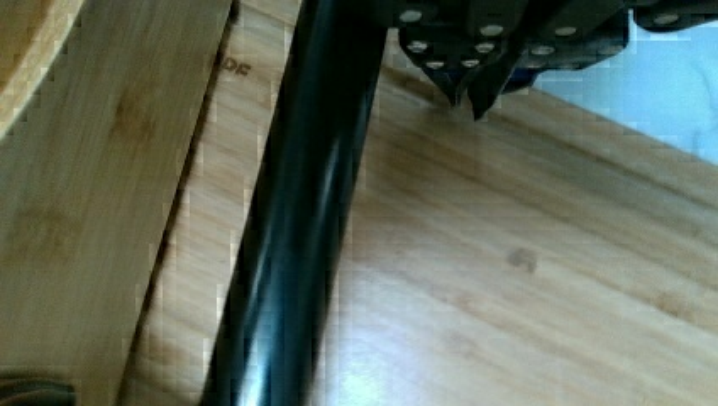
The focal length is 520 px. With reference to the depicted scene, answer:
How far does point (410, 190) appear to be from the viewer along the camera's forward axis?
0.609ft

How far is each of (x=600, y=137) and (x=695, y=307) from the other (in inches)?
2.60

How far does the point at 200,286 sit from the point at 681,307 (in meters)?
0.162

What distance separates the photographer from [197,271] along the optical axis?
17.6 centimetres

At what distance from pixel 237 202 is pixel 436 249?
7.1 cm

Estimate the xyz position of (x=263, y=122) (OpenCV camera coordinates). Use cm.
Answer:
(-3.7, -2.7, 18.8)

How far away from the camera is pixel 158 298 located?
0.574ft

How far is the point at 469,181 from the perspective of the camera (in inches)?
7.34

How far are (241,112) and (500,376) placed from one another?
12.7 cm

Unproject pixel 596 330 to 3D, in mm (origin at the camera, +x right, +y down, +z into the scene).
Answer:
(77, 45, 175)

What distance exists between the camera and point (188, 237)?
17.9 cm

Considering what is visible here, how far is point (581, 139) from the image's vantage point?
0.192 meters

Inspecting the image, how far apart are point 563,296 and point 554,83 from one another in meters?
0.080

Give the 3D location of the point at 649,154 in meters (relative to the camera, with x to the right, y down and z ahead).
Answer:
(0.103, -0.016, 0.191)

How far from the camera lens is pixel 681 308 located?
0.580ft

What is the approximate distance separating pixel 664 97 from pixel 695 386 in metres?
0.104

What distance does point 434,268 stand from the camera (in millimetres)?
179

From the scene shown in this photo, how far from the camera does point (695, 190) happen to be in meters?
0.187
